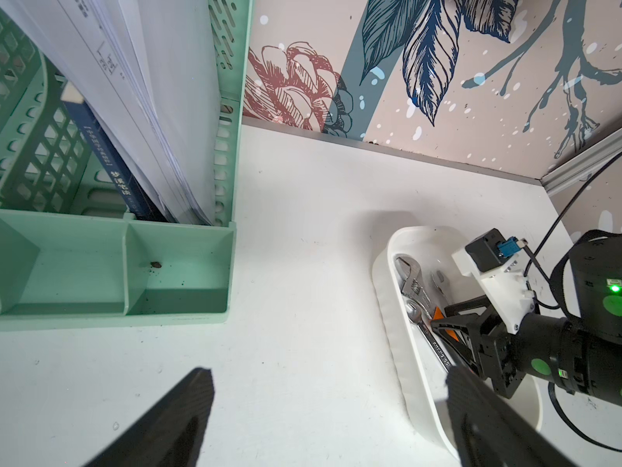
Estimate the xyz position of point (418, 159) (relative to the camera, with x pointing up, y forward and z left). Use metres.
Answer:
(0.146, 0.535, -0.229)

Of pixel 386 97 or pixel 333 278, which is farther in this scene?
pixel 386 97

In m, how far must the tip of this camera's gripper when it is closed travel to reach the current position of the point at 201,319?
0.208

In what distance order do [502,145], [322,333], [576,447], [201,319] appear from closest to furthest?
[201,319] → [322,333] → [576,447] → [502,145]

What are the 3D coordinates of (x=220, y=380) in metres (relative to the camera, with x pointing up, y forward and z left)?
(-0.138, 0.274, 0.090)

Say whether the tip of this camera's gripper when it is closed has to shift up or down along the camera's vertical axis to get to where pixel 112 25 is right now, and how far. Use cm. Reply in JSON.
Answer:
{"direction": "up", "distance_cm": 15.0}

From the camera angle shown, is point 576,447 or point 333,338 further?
point 576,447

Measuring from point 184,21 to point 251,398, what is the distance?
1.103ft

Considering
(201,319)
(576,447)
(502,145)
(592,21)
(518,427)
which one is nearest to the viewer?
(518,427)

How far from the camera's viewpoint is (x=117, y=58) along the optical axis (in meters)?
0.152

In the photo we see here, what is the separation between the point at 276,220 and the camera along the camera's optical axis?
370 mm

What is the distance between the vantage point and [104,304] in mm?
251

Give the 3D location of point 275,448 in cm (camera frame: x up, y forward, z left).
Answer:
(-19.7, 26.3, 3.3)

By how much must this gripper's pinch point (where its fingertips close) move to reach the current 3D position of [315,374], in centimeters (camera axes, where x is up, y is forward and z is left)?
(-10.1, 20.5, 0.1)

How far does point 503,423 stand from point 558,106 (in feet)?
2.358

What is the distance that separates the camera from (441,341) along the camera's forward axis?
14.17 inches

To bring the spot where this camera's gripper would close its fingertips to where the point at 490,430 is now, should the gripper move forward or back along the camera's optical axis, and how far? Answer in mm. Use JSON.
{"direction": "back", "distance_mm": 28}

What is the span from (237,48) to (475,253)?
0.385 metres

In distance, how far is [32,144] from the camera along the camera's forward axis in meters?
0.236

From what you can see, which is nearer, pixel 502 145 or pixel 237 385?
pixel 237 385

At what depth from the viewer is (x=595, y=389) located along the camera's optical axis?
186 millimetres

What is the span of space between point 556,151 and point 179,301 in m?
0.878

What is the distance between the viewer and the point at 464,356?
282 mm

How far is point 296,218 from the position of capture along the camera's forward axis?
0.381 meters

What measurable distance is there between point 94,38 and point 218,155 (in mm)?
241

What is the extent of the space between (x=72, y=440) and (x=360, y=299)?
0.297m

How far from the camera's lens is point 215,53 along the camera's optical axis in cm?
37.3
